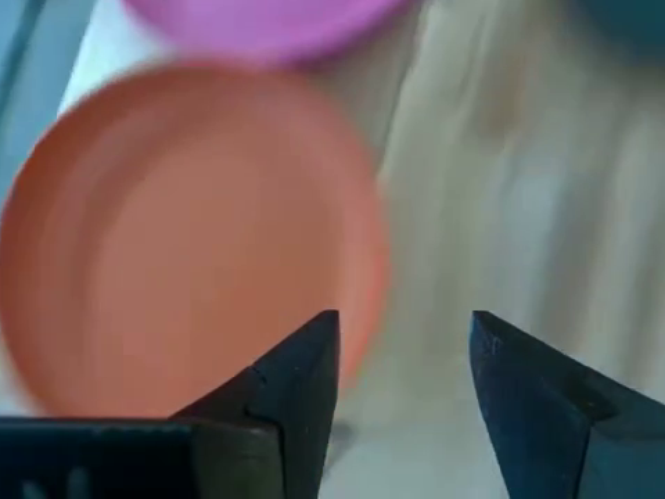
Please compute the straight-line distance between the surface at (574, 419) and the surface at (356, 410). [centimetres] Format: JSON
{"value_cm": 32.1}

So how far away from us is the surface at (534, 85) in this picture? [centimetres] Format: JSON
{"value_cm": 36.6}

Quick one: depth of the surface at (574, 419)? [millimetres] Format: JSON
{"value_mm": 59}

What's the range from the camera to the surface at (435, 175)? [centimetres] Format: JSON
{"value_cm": 37.5}

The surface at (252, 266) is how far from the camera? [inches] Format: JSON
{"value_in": 9.2}

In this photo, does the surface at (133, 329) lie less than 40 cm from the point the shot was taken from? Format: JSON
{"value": true}

